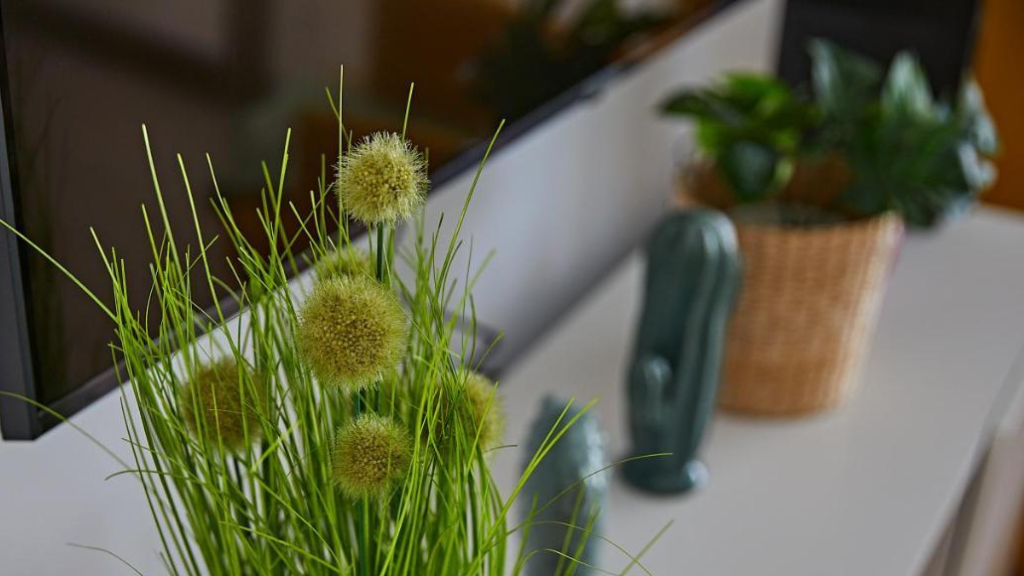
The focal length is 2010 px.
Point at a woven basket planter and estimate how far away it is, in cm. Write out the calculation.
Position in the image: (802, 302)
Edges: (787, 413), (817, 175)
Apparent size = sqrt((817 - 787)^2 + (413 - 175)^2) = 240 px
Physical size ≈ 16.8 cm
Distance = focal length * physical size / apparent size = 2010 * 16.8 / 240 = 140.7 cm
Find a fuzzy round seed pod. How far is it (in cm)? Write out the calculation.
Position in the image: (352, 331)
Edges: (348, 275), (355, 388)
Apparent size = sqrt((355 - 348)^2 + (388 - 275)^2) = 113 px
Physical size ≈ 4.6 cm
Distance = focal length * physical size / apparent size = 2010 * 4.6 / 113 = 81.8 cm
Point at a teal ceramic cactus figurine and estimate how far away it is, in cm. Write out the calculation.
Position in the image: (678, 347)
Edges: (658, 492), (701, 209)
Apparent size = sqrt((701 - 658)^2 + (492 - 209)^2) = 286 px
Physical size ≈ 18.7 cm
Distance = focal length * physical size / apparent size = 2010 * 18.7 / 286 = 131.4 cm
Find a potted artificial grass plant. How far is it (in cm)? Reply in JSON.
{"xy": [338, 515], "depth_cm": 88.3}
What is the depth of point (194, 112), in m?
0.979
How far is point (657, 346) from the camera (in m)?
1.337
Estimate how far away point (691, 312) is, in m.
1.308
